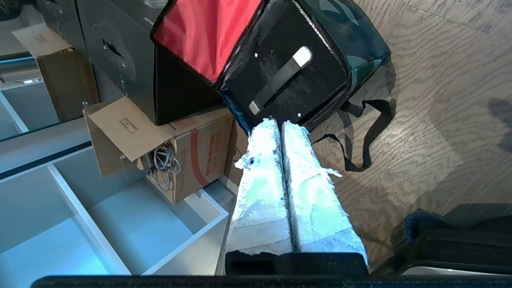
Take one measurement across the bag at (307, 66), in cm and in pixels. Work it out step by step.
Physical size ~ 41.0 cm
Opposite edges: (184, 66), (379, 66)
Apparent size = 379 - 184 = 195 px
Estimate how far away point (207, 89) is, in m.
0.758
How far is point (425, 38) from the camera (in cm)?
44.3
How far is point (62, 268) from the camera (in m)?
0.991
